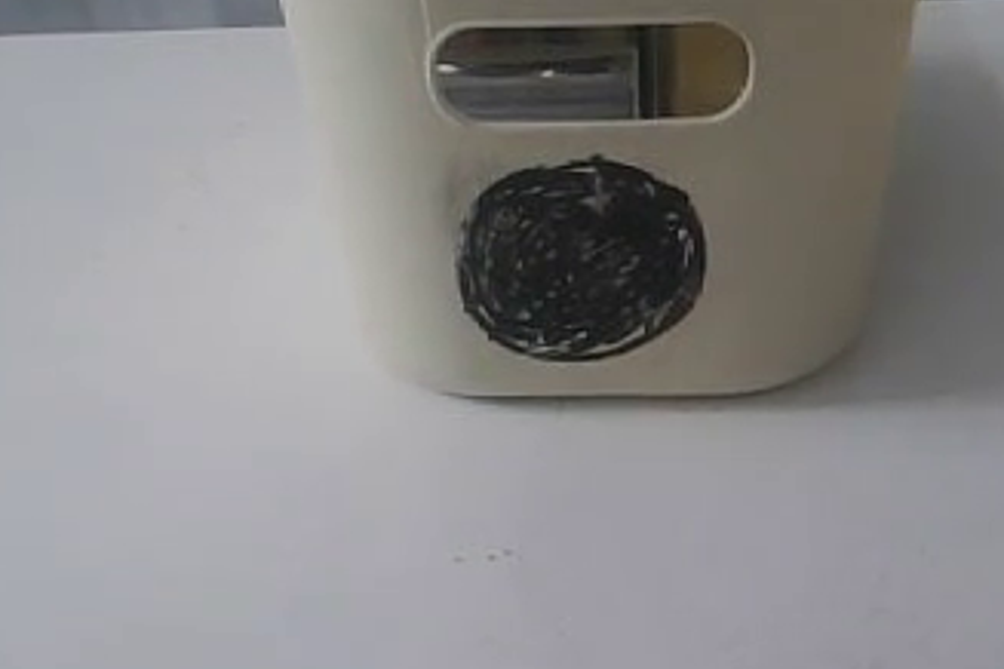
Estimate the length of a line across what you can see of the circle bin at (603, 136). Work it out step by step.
Physical size ~ 15.5 cm
Edges: (305, 90), (901, 90)
Size in pixels = 901 - 305 = 596 px
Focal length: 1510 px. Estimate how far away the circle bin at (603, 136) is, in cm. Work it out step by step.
Distance = focal length * physical size / size in pixels = 1510 * 15.5 / 596 = 39.3 cm
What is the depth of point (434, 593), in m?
0.376
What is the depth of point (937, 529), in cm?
38.9
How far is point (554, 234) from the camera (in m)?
0.402
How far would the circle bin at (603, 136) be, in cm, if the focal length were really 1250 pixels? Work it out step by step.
Distance = focal length * physical size / size in pixels = 1250 * 15.5 / 596 = 32.5 cm
